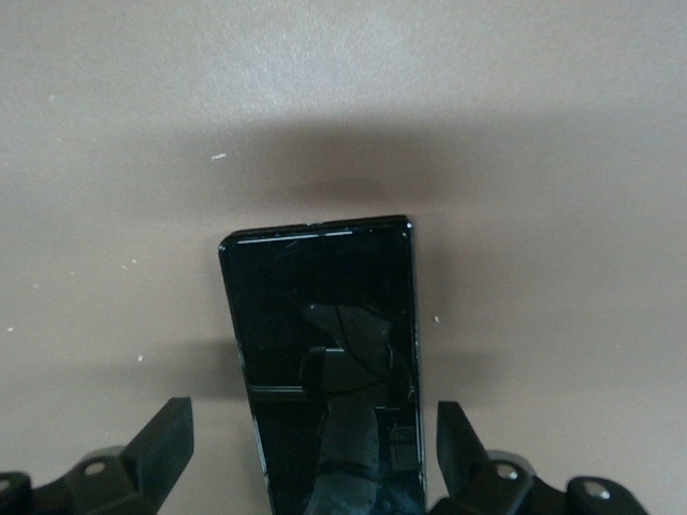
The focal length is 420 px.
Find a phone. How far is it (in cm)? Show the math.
Location: (320, 294)
Endpoints: (244, 375), (417, 364)
Size in the image = √((417 − 244)² + (375 − 364)²) = 173 px
Physical size ≈ 7.0 cm
Distance from the camera = focal length × physical size ÷ size in the image = 420 × 7.0 ÷ 173 = 17.0 cm
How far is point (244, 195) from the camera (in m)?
0.15
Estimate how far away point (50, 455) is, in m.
0.19
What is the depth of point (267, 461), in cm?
18.1
